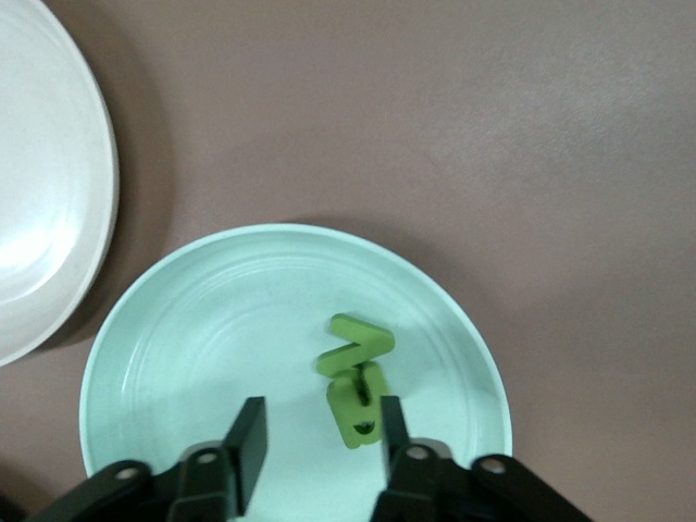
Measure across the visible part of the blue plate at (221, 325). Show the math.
True size ~ 19.5 cm
Opposite edges: (86, 373), (497, 373)
Size in pixels = 497 - 86 = 411 px
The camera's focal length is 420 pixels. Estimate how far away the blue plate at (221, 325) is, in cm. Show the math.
Distance = focal length * true size / size in pixels = 420 * 19.5 / 411 = 19.9 cm
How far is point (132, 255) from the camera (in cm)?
21.6
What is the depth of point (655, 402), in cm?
20.1
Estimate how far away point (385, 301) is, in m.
0.201
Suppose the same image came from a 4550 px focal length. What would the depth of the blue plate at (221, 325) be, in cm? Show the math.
Distance = focal length * true size / size in pixels = 4550 * 19.5 / 411 = 215.9 cm
